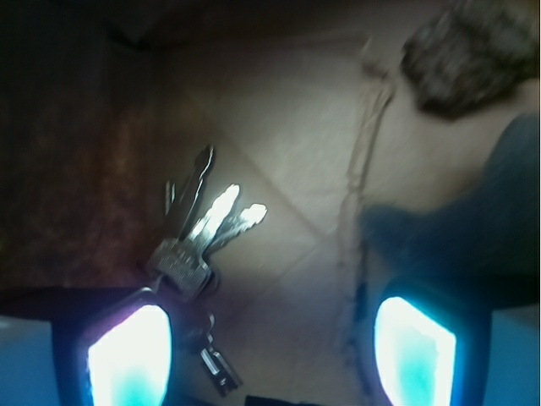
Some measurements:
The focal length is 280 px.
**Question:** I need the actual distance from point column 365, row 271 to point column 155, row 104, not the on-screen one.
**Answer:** About 107 millimeters apart.

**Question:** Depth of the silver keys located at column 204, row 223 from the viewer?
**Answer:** It's 115 millimeters away.

